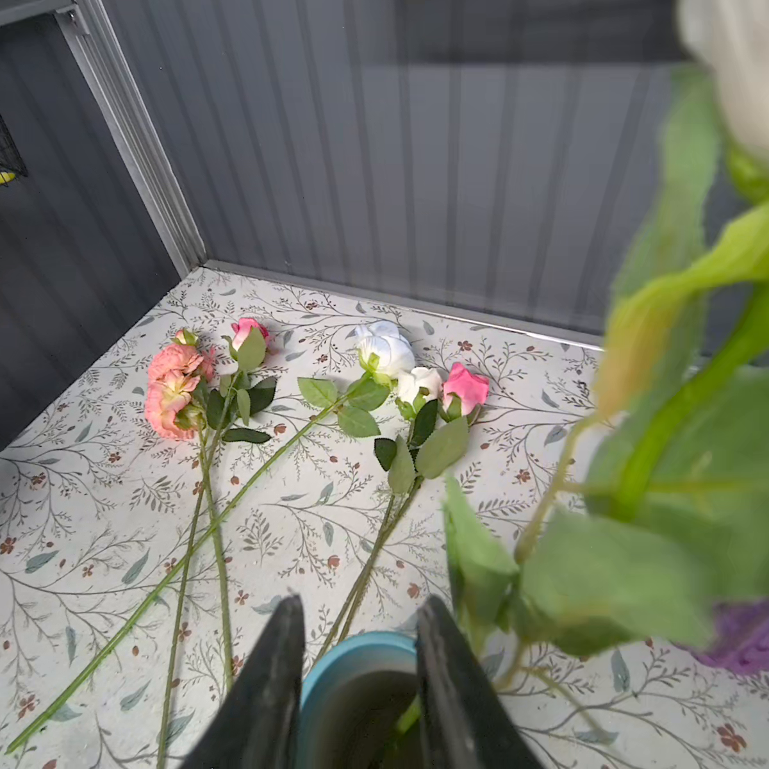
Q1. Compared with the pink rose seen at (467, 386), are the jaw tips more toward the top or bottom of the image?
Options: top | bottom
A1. bottom

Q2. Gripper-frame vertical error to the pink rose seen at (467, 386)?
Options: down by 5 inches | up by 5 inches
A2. down by 5 inches

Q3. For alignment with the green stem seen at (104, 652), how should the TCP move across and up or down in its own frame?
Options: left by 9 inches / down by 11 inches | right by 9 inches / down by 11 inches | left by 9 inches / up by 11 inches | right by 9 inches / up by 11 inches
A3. left by 9 inches / down by 11 inches

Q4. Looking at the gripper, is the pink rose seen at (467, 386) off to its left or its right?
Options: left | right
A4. right

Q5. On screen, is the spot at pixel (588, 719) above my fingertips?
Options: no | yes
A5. no

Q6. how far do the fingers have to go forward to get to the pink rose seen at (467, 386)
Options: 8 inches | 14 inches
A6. 14 inches

